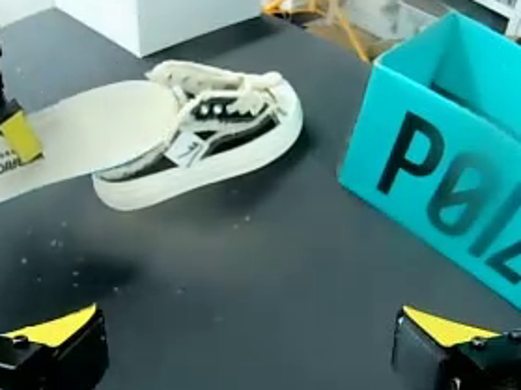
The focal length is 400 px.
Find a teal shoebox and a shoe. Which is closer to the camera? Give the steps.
Teal shoebox: at (495, 155), depth: about 28.9 cm
Shoe: at (238, 118), depth: about 41.2 cm
Depths: 28.9 < 41.2
Closer: teal shoebox
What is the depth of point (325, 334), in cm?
31.4
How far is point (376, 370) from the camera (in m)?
0.292
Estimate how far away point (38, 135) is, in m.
0.300
